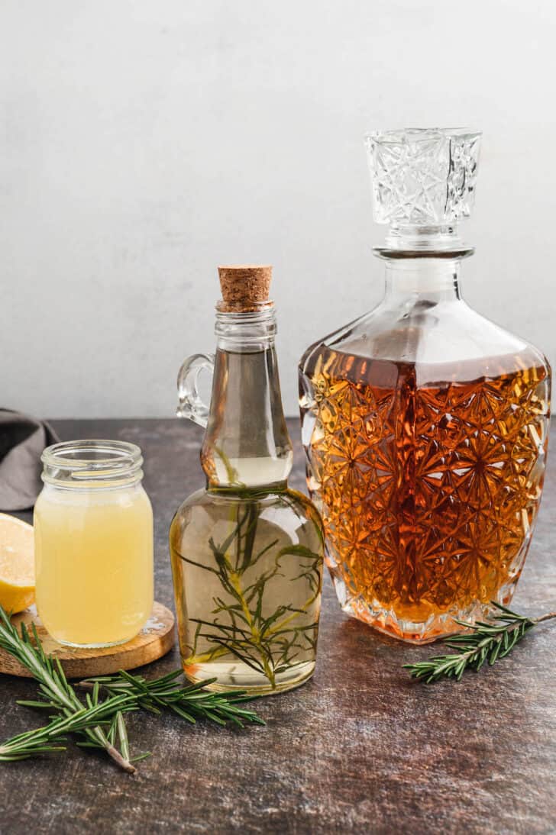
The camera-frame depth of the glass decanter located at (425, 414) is 75.1 centimeters.
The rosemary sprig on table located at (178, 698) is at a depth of 71.5 centimeters.
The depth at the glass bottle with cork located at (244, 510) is 72.6 centimeters.
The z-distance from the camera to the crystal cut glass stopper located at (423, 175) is 76.0 centimeters.
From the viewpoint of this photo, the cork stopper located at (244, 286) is 71.4 centimeters away.
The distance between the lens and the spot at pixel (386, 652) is 78.7 centimeters.
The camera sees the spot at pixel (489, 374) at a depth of 75.6 centimeters.
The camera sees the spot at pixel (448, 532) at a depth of 76.8 centimeters.
